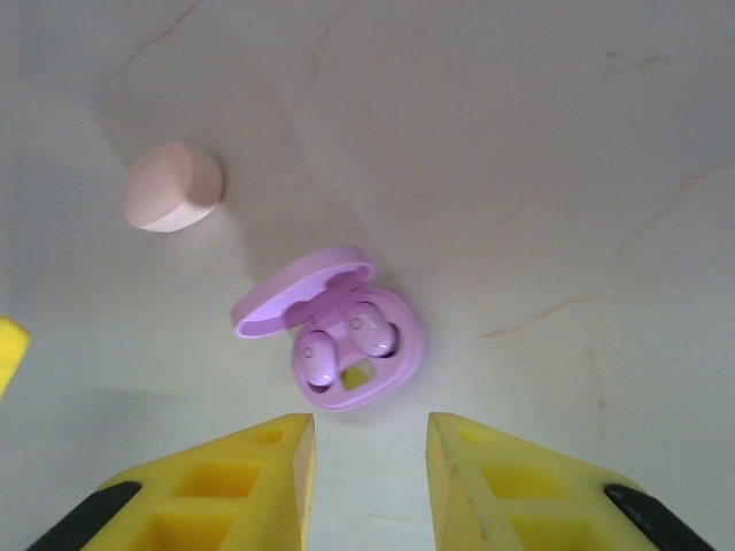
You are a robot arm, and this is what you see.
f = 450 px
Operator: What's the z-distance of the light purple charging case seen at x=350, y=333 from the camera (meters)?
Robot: 0.170 m
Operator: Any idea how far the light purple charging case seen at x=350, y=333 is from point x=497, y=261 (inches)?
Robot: 2.4 in
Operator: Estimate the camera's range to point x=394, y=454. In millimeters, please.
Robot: 183 mm
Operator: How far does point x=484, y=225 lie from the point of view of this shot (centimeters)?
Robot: 17.2 cm
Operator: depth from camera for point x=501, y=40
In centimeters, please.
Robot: 17.4 cm
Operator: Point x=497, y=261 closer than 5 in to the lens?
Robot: no
